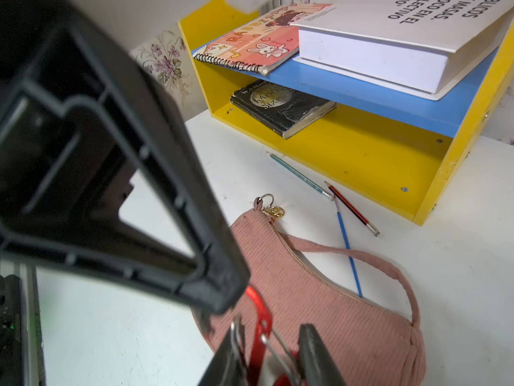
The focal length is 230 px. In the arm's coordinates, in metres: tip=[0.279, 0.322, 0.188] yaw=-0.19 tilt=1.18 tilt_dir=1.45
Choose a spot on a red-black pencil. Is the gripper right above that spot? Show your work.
Red-black pencil: at (352, 208)
Going straight down, the gripper lands at: (269, 336)
Error right in the picture ≈ 0.096 m
Error up in the picture ≈ 0.199 m
Picture right, in the arm's axes = (cos(yaw), sin(yaw)) = (cos(-0.19), sin(-0.19)) = (0.982, -0.189)
Picture up, in the arm's axes = (-sin(yaw), cos(yaw)) = (0.189, 0.982)
Move = error right × picture right + error up × picture up = 0.096 × (0.982, -0.189) + 0.199 × (0.189, 0.982) = (0.132, 0.177) m
New position = tip + move = (0.279, 0.322) + (0.132, 0.177) = (0.411, 0.499) m
Length of the move = √(0.132² + 0.177²) = 0.221 m
Lined up (within 0.02 m)? 0.221 ≥ 0.02, so no
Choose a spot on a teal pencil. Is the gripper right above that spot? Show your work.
Teal pencil: at (299, 174)
Going straight down, the gripper lands at: (269, 336)
Error right in the picture ≈ 0.024 m
Error up in the picture ≈ 0.279 m
Picture right, in the arm's axes = (cos(yaw), sin(yaw)) = (cos(-0.19), sin(-0.19)) = (0.982, -0.189)
Picture up, in the arm's axes = (-sin(yaw), cos(yaw)) = (0.189, 0.982)
Move = error right × picture right + error up × picture up = 0.024 × (0.982, -0.189) + 0.279 × (0.189, 0.982) = (0.076, 0.269) m
New position = tip + move = (0.279, 0.322) + (0.076, 0.269) = (0.355, 0.591) m
Length of the move = √(0.076² + 0.269²) = 0.280 m
Lined up (within 0.02 m)? 0.280 ≥ 0.02, so no
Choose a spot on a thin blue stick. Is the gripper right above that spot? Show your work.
Thin blue stick: at (355, 277)
Going straight down, the gripper lands at: (269, 336)
Error right in the picture ≈ 0.080 m
Error up in the picture ≈ 0.101 m
Picture right, in the arm's axes = (cos(yaw), sin(yaw)) = (cos(-0.19), sin(-0.19)) = (0.982, -0.189)
Picture up, in the arm's axes = (-sin(yaw), cos(yaw)) = (0.189, 0.982)
Move = error right × picture right + error up × picture up = 0.080 × (0.982, -0.189) + 0.101 × (0.189, 0.982) = (0.098, 0.084) m
New position = tip + move = (0.279, 0.322) + (0.098, 0.084) = (0.377, 0.406) m
Length of the move = √(0.098² + 0.084²) = 0.129 m
Lined up (within 0.02 m)? 0.129 ≥ 0.02, so no
